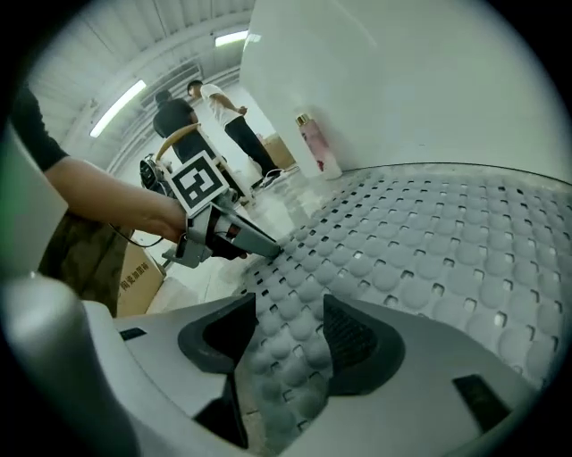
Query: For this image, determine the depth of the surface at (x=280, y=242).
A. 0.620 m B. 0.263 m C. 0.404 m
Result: B.
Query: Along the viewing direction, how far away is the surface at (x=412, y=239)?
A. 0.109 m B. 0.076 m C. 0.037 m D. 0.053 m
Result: A.
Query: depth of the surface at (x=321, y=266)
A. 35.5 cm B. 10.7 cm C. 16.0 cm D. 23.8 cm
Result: C.
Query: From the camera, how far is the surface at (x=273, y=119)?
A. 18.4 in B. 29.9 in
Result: A.
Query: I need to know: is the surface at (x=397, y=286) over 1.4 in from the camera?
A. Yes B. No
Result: A.
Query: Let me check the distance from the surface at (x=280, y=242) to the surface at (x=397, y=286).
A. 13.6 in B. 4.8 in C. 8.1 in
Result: C.
